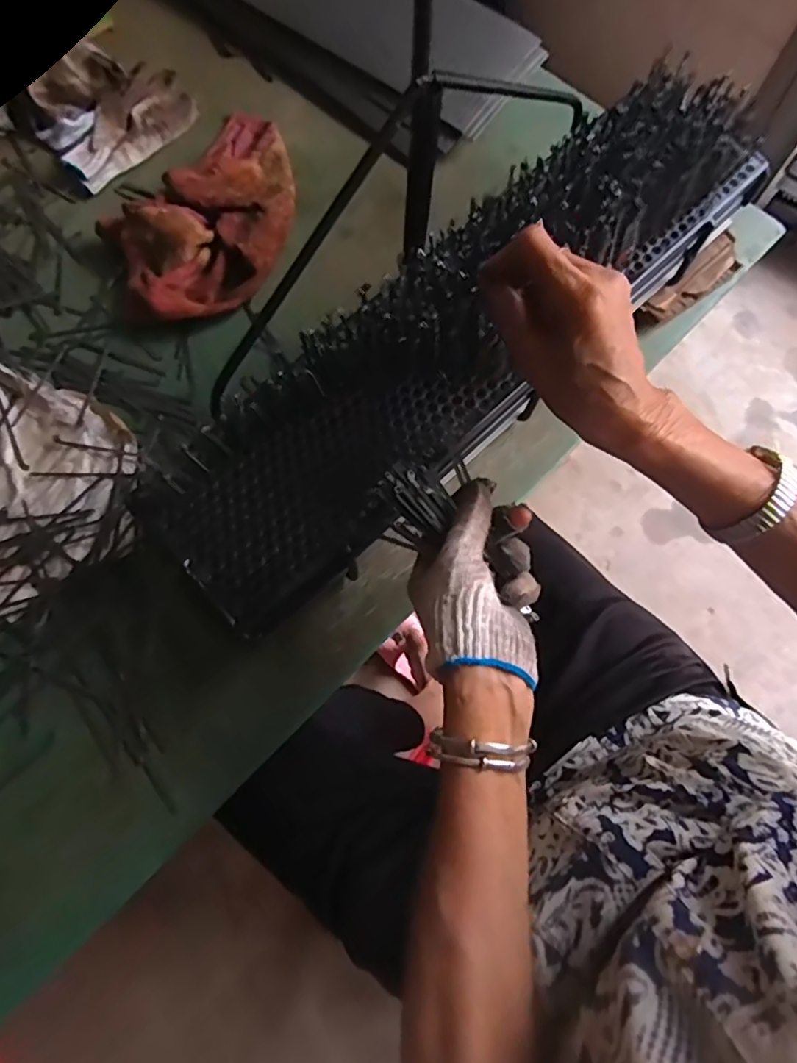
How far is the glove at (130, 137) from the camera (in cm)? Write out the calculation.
Opposite edges: (64, 162), (176, 73)
Actual size: about 15.7 cm
Size in pixels = sqrt((176 - 64)^2 + (162 - 73)^2) = 143 px
Focal length: about 570 px
Depth = focal length * actual size / size in pixels = 570 * 15.7 / 143 = 62.6 cm
